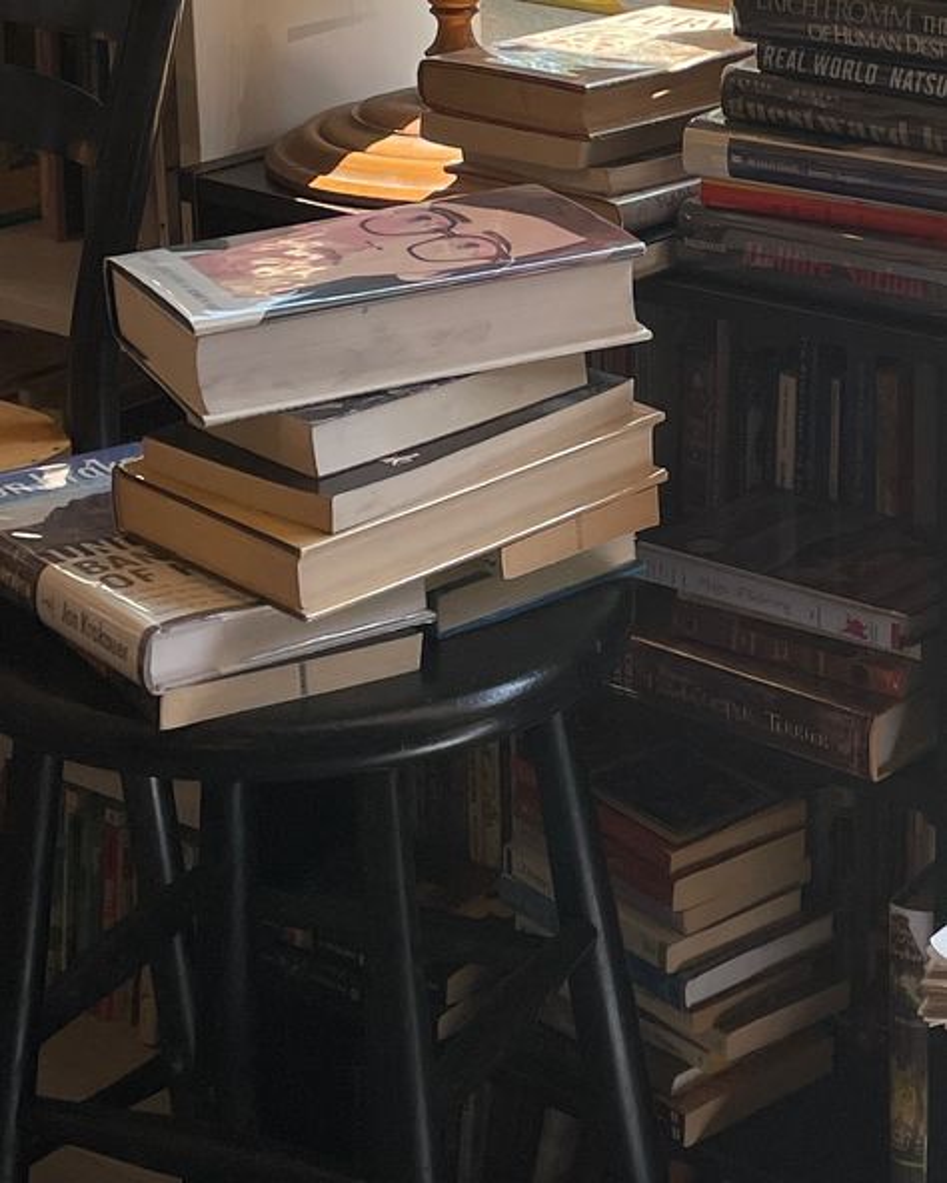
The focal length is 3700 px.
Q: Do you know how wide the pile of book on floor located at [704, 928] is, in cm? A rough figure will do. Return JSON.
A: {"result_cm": 22}
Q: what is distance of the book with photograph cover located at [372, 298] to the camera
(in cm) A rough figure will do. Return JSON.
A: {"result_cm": 168}
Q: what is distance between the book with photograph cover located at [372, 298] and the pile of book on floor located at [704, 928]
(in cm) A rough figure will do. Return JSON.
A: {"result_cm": 59}
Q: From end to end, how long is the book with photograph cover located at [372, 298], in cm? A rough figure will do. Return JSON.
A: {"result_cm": 24}
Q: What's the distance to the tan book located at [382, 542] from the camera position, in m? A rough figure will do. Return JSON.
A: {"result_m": 1.67}
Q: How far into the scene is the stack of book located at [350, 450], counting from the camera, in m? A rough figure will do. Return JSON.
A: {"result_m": 1.67}
